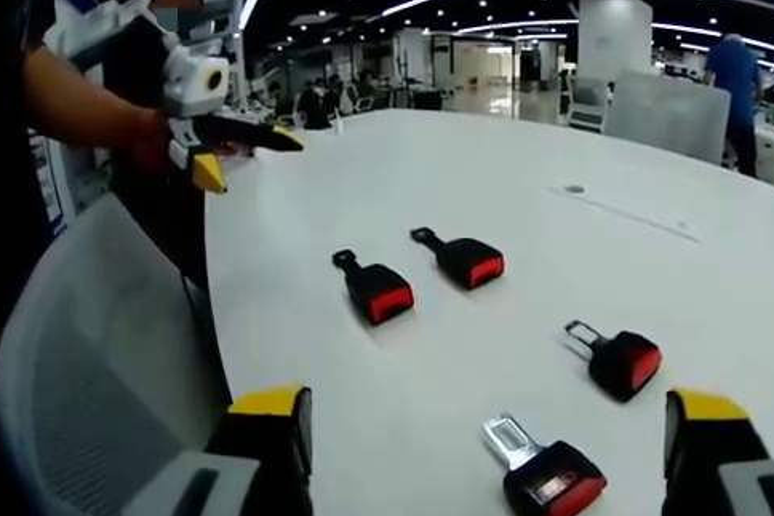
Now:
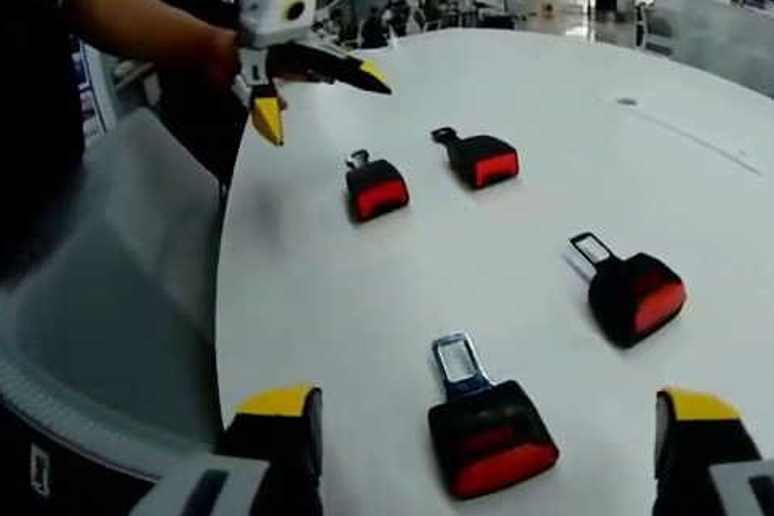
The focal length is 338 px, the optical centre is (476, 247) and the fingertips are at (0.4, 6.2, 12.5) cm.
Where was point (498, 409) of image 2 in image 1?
[557, 461]
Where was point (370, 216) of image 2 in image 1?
[381, 320]
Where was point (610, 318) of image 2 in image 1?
[611, 383]
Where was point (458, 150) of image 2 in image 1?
[443, 253]
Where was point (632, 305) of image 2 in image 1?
[628, 370]
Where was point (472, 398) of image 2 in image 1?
[535, 458]
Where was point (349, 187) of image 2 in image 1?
[352, 291]
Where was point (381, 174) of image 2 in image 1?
[385, 281]
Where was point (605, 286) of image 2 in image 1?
[601, 361]
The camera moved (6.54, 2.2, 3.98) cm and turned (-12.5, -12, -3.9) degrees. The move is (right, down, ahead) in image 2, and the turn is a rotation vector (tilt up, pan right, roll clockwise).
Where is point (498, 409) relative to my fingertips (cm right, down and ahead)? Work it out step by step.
Same point in image 1: (557, 461)
Lens distortion: too large to triangulate
Estimated depth ~ 13.1 cm
Right of the camera ~ 0.9 cm
Down from the camera ~ 6.9 cm
Offset = (right, down, depth) - fingertips = (0.9, 6.9, 13.1) - (0.4, 6.2, 12.5) = (0.5, 0.7, 0.6) cm
Between the fingers? maybe
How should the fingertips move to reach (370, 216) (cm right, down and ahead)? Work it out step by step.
Same point in image 1: (381, 320)
Lens distortion: small
Without the rotation = (381, 320) rotated by (12.5, 12, 3.9) degrees = (454, 240)
Parallax in x = 454 - 370 = 84 px
Pixels from centre = 454 - 476 = -22 px
Depth = (focal length * move right - pixels from centre * move ahead) / parallax = (338 * 6.54 - (-22) * 3.98) / 84 = (2210.52 - (-87.56)) / 84 = 2298.08 / 84 = 27.4 cm
Right of the camera ~ -9.0 cm
Down from the camera ~ -2.6 cm
Offset = (right, down, depth) - fingertips = (-9.0, -2.6, 27.4) - (0.4, 6.2, 12.5) = (-9.4, -8.8, 14.9) cm
Between the fingers? no
